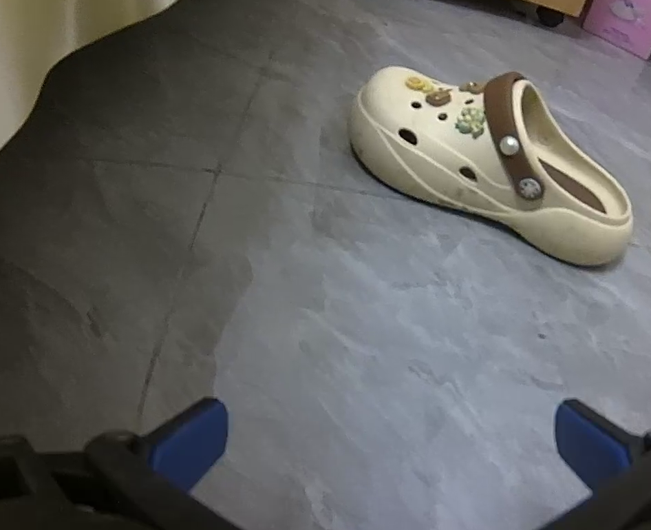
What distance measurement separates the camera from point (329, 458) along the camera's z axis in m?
0.251

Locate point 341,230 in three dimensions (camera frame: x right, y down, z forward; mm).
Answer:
(11, -24, 362)

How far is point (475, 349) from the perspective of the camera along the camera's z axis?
308 millimetres

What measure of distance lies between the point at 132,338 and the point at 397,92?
26.3cm

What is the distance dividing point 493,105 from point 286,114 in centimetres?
18.8

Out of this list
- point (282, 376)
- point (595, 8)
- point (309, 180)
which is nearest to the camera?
point (282, 376)

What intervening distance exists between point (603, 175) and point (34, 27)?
0.415 metres

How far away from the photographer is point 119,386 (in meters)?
0.262

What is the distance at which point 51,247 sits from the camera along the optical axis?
319 mm

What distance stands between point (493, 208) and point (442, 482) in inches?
8.20

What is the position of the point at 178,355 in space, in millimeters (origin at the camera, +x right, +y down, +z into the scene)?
(-84, 50, 281)

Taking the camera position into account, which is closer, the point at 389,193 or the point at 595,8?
the point at 389,193

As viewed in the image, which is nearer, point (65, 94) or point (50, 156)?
point (50, 156)

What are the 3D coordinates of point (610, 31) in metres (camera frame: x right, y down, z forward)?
(0.557, -0.484, 0.843)

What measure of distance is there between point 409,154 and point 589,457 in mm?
299

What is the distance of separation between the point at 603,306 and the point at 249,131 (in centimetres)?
32.3

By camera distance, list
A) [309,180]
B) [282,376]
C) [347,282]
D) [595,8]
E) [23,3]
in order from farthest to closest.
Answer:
[595,8] > [309,180] > [347,282] > [282,376] > [23,3]

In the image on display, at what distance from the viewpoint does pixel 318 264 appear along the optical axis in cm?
33.9

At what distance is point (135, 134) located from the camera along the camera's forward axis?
0.408 m

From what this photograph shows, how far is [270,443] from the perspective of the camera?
0.832 ft

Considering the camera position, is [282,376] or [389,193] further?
[389,193]

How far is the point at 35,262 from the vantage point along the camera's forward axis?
1.014 ft

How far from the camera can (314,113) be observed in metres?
0.457
